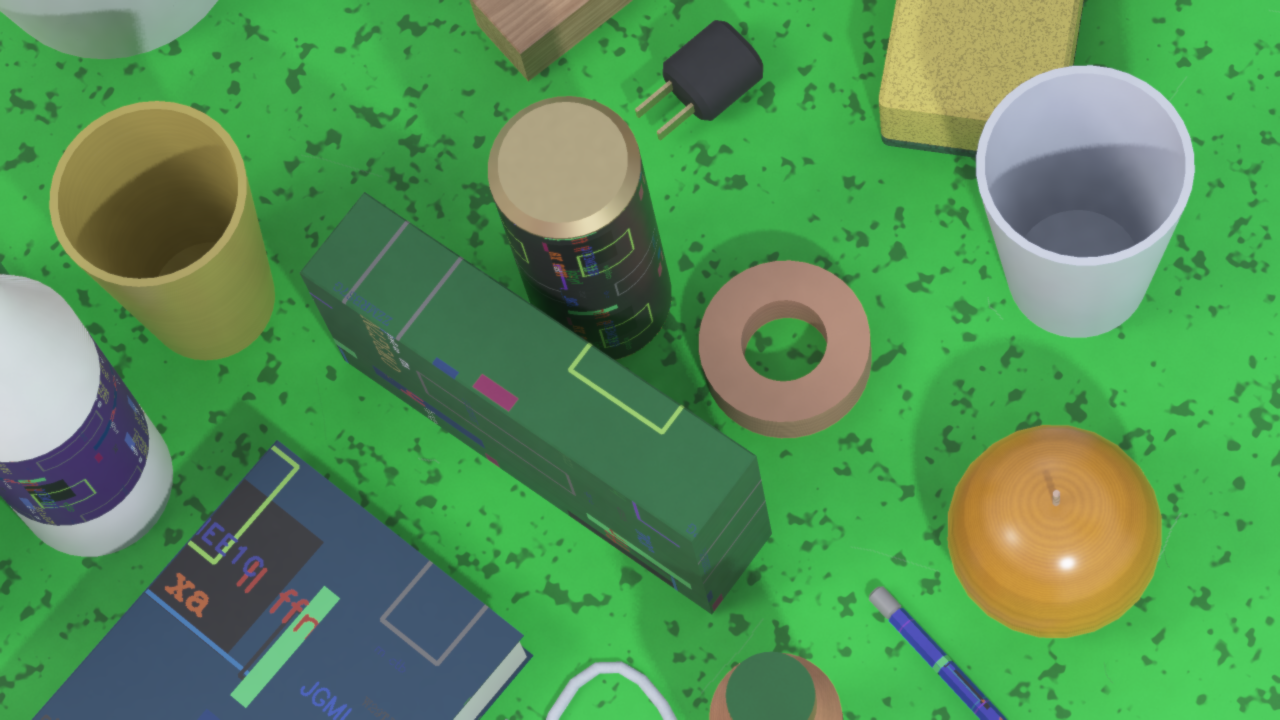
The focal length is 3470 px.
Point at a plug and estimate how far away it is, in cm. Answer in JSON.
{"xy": [707, 74], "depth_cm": 131.8}
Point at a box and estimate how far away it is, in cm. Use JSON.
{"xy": [540, 402], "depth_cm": 120.5}
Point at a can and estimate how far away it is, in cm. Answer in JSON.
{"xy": [582, 222], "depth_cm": 118.4}
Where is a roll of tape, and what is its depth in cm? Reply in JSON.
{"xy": [764, 305], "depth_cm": 129.0}
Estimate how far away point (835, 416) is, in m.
1.285
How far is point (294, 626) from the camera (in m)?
1.254
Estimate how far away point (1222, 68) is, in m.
1.325
